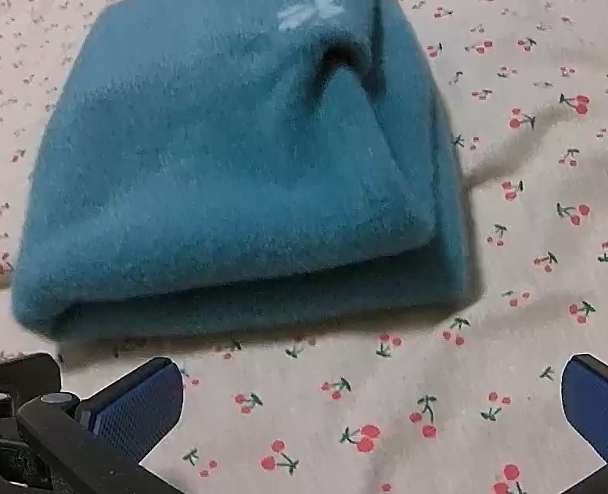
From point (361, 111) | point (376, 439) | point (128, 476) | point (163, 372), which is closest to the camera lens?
point (128, 476)

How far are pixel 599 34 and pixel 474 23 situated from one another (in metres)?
0.093

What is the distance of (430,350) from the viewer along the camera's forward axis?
0.249m

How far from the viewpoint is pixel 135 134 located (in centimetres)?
29.7

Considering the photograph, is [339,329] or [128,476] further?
[339,329]

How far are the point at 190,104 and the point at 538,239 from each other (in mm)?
188

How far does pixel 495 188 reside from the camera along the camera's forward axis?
0.959 feet

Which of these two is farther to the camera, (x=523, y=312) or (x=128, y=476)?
(x=523, y=312)

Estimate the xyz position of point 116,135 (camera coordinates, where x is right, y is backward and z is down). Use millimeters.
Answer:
(-101, -299, -58)

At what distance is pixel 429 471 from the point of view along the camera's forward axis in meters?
0.215

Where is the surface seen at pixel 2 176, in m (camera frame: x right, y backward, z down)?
(-0.222, -0.387, -0.048)

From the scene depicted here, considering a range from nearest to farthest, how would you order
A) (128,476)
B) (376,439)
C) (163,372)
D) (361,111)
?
(128,476) < (163,372) < (376,439) < (361,111)

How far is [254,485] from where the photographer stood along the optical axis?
22.3 centimetres

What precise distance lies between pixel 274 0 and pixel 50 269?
19.5cm

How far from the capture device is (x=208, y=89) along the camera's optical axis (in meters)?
0.293

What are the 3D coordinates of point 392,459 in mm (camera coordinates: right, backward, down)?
(34, -221, 85)

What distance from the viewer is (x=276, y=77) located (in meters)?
0.277

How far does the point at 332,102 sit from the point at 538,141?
0.118 metres

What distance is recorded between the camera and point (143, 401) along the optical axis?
0.112m

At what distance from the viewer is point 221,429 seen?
9.62 inches

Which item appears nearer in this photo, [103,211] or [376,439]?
[376,439]

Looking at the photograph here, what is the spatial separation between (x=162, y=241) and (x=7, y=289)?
0.150 metres

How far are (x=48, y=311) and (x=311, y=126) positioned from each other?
153 mm
